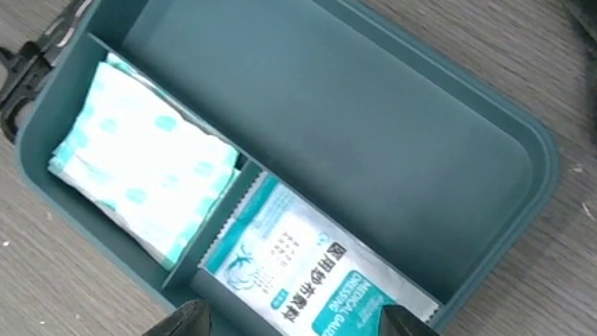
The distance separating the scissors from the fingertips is 234 mm.
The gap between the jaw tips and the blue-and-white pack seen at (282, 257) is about 108 mm.
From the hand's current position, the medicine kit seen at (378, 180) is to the right.
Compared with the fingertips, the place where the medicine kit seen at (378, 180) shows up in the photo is higher.
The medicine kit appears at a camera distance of 249 mm.
